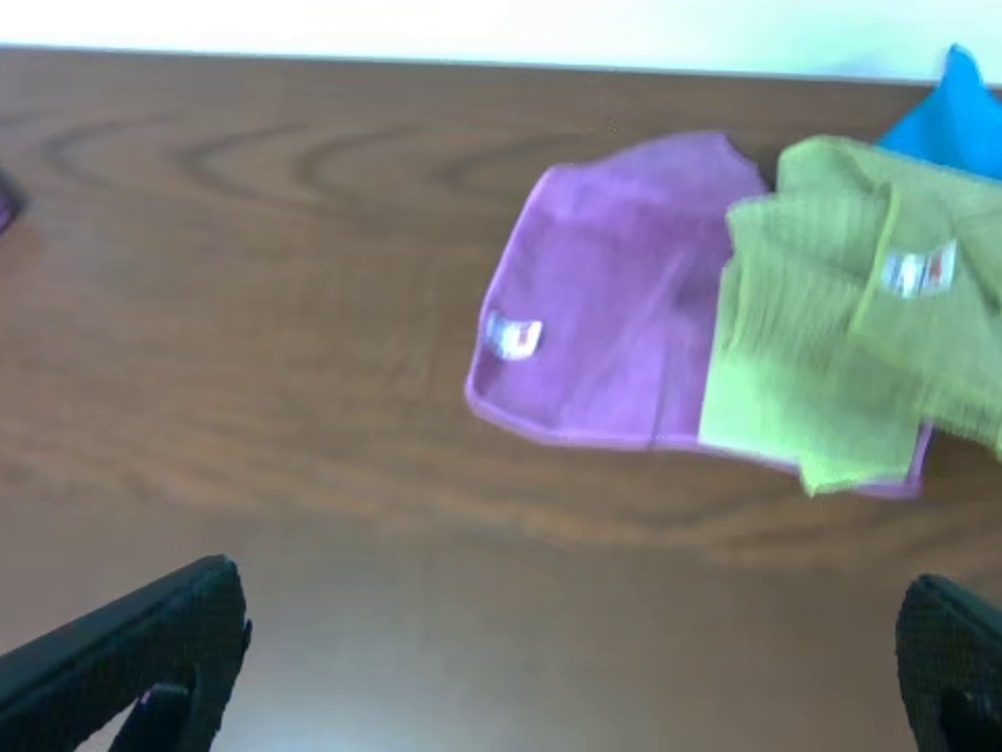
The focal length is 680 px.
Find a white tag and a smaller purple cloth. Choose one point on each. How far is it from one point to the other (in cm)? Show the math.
White tag: pixel (512, 335), depth ≈ 40.9 cm
Smaller purple cloth: pixel (600, 310), depth ≈ 41.3 cm
Difference across the image ≈ 5.5 cm
Depth difference = 41.3 - 40.9 = 0.4 cm
Total distance = √(difference across the image² + depth difference²) = √(5.5² + 0.4²) = 5.5 cm
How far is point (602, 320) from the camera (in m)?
0.410
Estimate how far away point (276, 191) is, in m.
0.483
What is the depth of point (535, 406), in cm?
39.6
